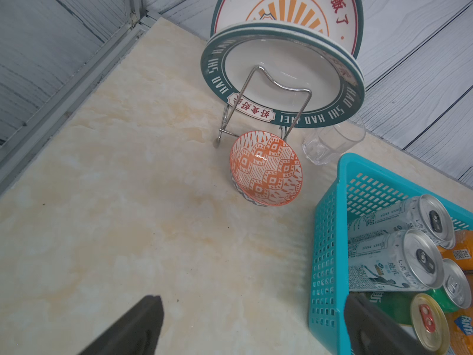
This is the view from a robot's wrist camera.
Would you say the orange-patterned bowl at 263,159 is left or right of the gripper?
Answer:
Right.
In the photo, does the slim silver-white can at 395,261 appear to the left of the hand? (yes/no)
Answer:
No.
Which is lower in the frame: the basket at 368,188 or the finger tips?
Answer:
The finger tips.
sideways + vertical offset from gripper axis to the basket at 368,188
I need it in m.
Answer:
Right by 0.194 m, then down by 0.057 m.
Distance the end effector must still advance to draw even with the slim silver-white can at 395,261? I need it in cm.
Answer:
8.3 cm.
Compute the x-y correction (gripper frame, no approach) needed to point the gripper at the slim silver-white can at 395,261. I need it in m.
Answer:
Right by 0.147 m, then down by 0.062 m.
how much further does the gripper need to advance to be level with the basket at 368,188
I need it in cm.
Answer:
22.4 cm.
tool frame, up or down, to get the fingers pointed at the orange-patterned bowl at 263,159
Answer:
Down.
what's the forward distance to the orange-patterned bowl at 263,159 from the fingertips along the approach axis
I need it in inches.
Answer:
10.1 in.
